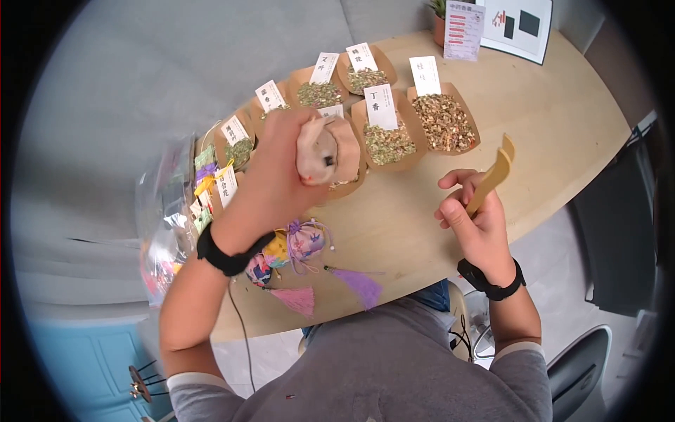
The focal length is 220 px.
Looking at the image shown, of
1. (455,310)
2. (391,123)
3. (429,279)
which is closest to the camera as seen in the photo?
(429,279)

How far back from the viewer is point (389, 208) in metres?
0.38

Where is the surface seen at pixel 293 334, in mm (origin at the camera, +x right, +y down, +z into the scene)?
(-277, 666, 1085)

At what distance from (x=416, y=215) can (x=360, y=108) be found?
0.24 m

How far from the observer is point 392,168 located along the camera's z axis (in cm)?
37.9

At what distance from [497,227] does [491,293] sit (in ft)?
0.35

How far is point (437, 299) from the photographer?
0.46 m

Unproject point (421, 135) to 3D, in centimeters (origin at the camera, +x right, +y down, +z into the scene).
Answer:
(14.8, -15.3, 36.1)

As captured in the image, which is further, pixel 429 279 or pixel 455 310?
pixel 455 310

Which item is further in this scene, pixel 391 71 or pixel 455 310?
pixel 455 310

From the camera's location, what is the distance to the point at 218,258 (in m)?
0.19

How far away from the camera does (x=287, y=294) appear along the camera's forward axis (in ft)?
1.29

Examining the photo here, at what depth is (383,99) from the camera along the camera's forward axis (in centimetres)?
38.2

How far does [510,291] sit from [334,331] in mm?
302

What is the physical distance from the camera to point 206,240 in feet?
0.61

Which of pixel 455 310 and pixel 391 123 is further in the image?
pixel 455 310

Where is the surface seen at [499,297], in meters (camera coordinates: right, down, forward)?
(0.214, 0.108, 0.221)

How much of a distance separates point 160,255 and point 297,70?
1.960ft

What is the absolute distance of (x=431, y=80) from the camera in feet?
1.17

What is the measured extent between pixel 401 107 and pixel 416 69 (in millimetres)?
97

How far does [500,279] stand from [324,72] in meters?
0.55

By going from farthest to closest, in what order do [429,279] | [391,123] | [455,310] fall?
[455,310]
[391,123]
[429,279]

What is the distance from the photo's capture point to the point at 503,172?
0.417 feet
